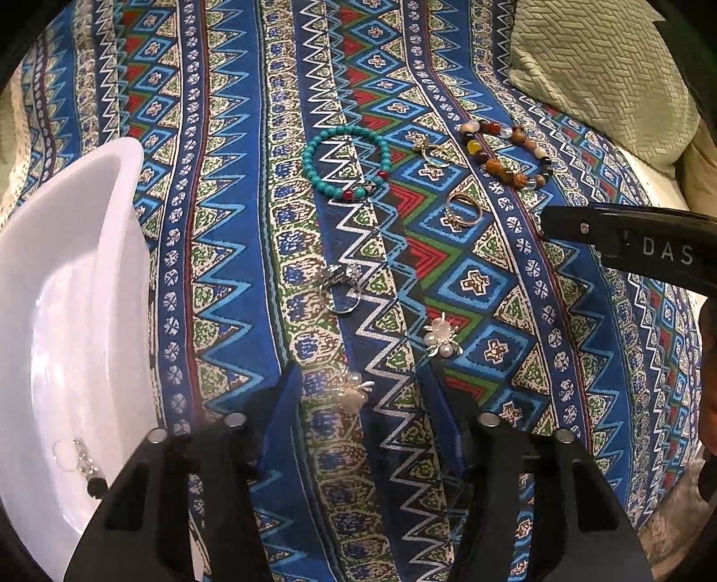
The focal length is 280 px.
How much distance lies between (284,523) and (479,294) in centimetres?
14.8

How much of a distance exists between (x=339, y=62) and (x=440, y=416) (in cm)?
26.0

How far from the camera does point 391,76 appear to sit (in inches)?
7.12

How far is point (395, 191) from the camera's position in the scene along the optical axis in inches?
5.69

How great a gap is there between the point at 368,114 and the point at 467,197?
0.09m

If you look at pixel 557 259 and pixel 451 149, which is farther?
pixel 451 149

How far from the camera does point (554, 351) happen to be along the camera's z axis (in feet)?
0.39

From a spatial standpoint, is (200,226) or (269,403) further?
(200,226)

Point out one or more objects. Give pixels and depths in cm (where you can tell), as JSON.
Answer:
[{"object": "green pillow", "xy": [596, 67]}, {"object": "patterned bedspread", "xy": [251, 179], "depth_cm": 14.8}, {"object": "pearl cluster earring", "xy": [354, 392], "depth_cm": 11.5}, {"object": "turquoise bracelet", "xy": [343, 164]}, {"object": "gold ring", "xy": [464, 211]}, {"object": "white bin", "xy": [67, 269]}]

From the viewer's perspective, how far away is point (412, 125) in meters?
0.16

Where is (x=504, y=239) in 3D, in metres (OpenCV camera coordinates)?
(0.082, -0.033, 0.137)

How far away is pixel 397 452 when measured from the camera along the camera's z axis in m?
0.11

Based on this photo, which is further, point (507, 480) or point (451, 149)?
point (451, 149)

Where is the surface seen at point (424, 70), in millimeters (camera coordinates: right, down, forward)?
(61, -209, 184)

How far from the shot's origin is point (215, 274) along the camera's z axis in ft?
0.43

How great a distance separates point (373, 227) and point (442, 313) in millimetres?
55

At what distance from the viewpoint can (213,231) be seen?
13.9cm

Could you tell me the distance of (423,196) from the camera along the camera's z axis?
0.14 m
